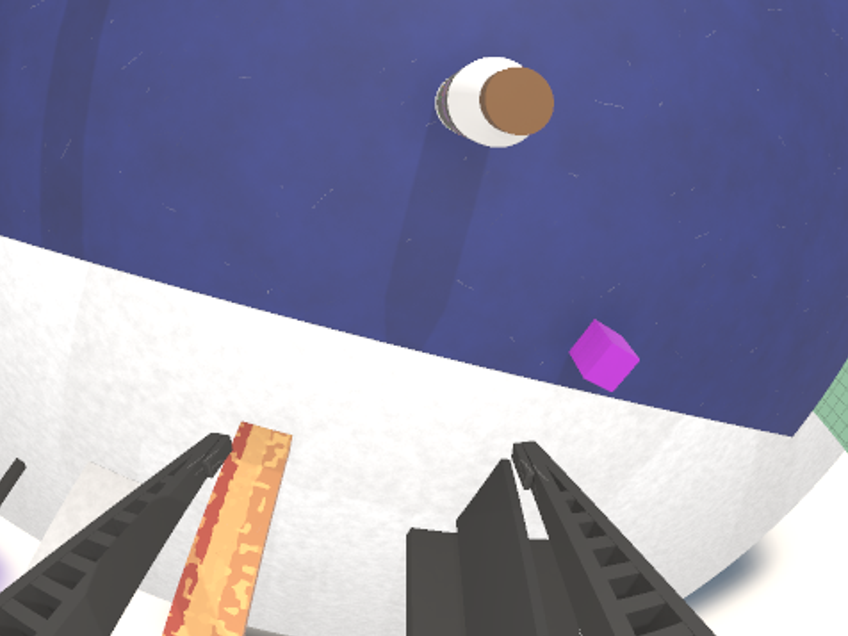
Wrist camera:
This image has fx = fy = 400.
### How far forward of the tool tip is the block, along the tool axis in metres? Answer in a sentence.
Along the gripper's pointing direction, the block lies ahead of the fingertips by 0.219 m.

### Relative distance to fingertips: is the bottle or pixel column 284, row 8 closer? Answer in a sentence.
Of the bottle and pixel column 284, row 8, the one closer to the gripper's fingertips is the bottle.

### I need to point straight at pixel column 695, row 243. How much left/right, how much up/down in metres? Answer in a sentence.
Aiming the tool tip at pixel column 695, row 243 without moving forward requires 0.291 m to the right and 0.056 m up.

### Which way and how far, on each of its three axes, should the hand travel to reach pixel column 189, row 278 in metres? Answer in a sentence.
To touch pixel column 189, row 278, the robot must shift its gripper 0.192 m to the left, 0.014 m up and 0.239 m forward.

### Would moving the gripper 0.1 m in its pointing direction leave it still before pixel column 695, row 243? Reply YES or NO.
YES

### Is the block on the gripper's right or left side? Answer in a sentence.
Relative to the end effector, the block falls on the right.

